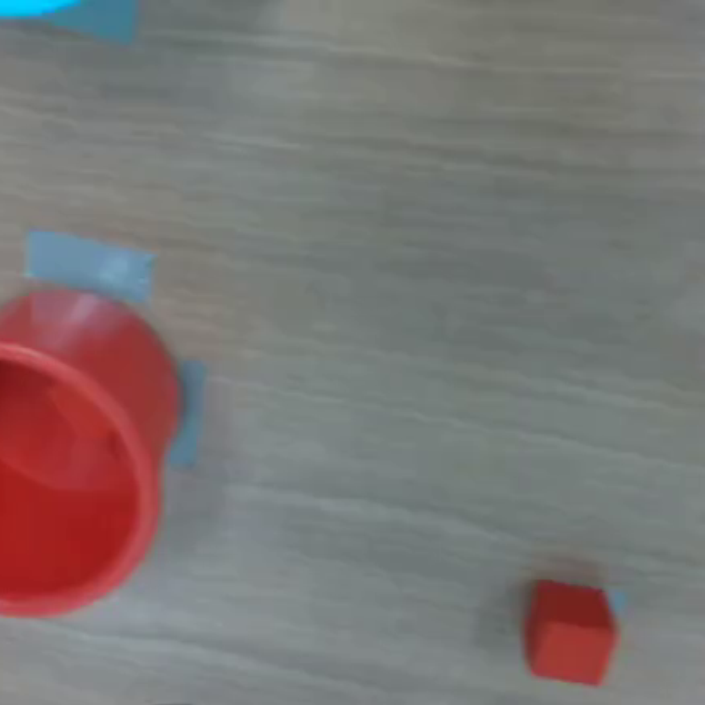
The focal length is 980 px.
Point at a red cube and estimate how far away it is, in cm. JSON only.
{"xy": [572, 626], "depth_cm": 34.5}
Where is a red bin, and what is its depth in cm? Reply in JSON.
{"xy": [7, 441], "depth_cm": 36.5}
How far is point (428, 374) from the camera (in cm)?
34.0
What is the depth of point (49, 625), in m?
0.41
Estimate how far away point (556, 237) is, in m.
0.32
